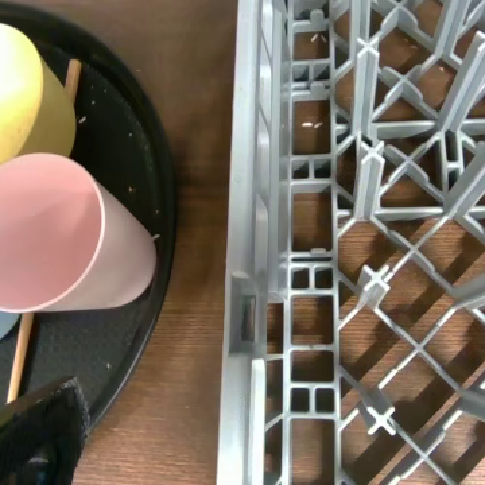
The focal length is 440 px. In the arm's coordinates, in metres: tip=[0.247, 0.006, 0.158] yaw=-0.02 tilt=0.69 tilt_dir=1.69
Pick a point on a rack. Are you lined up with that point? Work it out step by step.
Rack: pixel (470, 202)
Going straight down, the gripper lands at: (321, 374)
Offset right in the image ≈ 0.080 m
Offset up in the image ≈ 0.089 m
Image right, in the arm's axes = (cos(yaw), sin(yaw)) = (cos(-0.02), sin(-0.02)) = (1.000, -0.020)
Image up, in the arm's axes = (-sin(yaw), cos(yaw)) = (0.020, 1.000)
Move = offset right × image right + offset up × image up = 0.080 × (1.000, -0.020) + 0.089 × (0.020, 1.000) = (0.082, 0.087) m
Goal = tip + move = (0.247, 0.006) + (0.082, 0.087) = (0.329, 0.093) m
Length of the move = √(0.082² + 0.087²) = 0.120 m
Lined up (within 0.02 m)? 0.120 ≥ 0.02, so no
